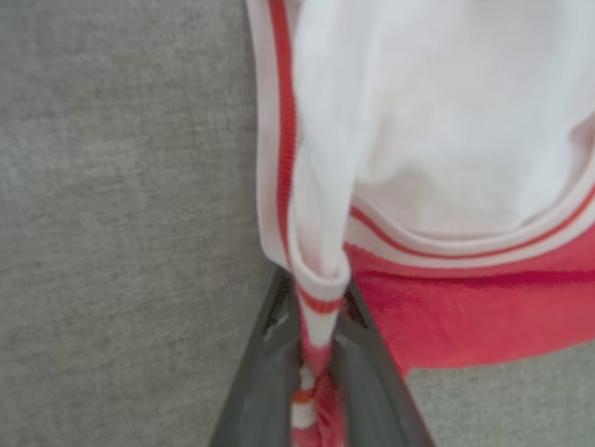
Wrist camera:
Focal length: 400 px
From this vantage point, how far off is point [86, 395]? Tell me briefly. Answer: Along the camera's viewing axis, point [86, 395] is 9.4 centimetres out.
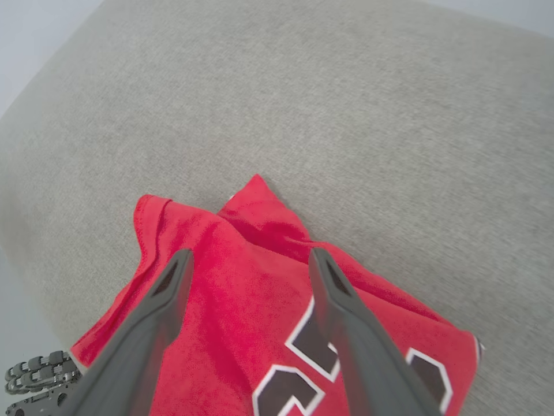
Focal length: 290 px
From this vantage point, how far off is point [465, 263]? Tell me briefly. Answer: Along the camera's viewing axis, point [465, 263] is 19.3 centimetres out.
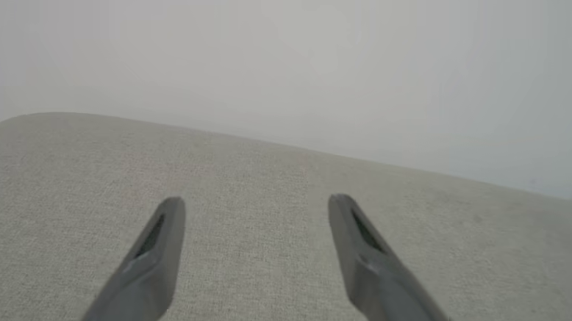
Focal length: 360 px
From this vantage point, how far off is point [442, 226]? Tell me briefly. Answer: Along the camera's viewing axis, point [442, 226] is 38.0 centimetres out.
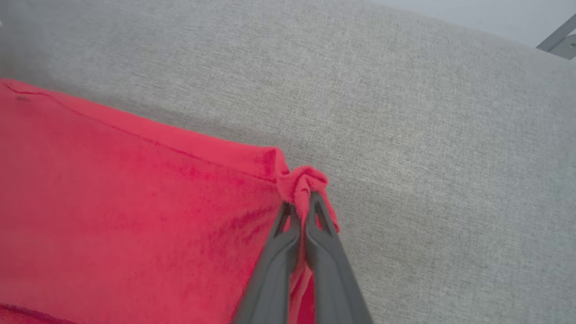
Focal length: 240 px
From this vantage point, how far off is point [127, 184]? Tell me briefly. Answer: Along the camera's viewing axis, point [127, 184] is 15.8 centimetres out.
